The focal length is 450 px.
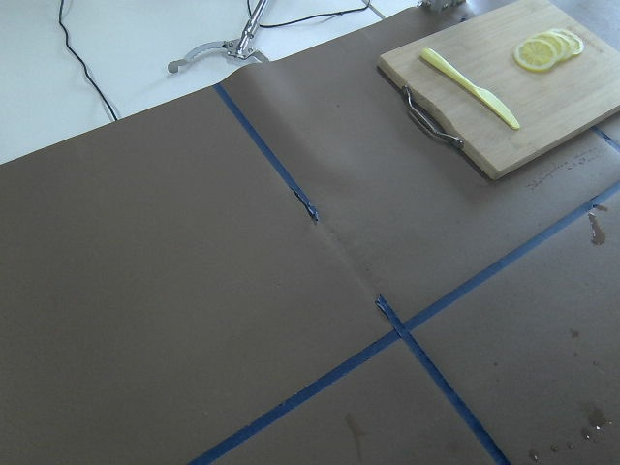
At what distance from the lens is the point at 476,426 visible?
399mm

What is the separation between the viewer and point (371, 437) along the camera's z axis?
0.390m

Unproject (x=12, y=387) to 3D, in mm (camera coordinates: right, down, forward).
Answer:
(-262, 134, 394)

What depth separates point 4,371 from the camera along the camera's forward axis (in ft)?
1.312

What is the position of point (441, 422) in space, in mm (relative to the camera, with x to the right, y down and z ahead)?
(116, 167, 399)

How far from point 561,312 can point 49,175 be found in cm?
57.4

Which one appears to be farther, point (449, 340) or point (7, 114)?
point (7, 114)

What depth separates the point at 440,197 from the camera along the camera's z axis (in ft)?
1.731

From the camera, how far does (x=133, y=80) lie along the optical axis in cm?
73.7

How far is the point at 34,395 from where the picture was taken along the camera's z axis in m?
0.391

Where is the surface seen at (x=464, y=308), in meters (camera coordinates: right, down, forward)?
(0.156, 0.075, 0.457)

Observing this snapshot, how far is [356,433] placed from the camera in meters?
0.391

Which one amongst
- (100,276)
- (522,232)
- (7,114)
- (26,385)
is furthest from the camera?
(7,114)

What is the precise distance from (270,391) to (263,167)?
25.8 centimetres

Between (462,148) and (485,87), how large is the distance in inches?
4.35

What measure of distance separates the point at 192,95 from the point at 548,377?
0.521 m

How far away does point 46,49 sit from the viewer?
769 mm

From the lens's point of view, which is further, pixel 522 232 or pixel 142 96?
pixel 142 96

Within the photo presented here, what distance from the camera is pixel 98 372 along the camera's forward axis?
1.327 ft

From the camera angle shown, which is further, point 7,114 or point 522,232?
point 7,114

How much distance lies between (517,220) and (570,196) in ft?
0.272

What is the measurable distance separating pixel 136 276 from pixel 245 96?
0.278 metres

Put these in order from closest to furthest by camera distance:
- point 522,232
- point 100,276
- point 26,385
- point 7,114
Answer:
point 26,385, point 100,276, point 522,232, point 7,114
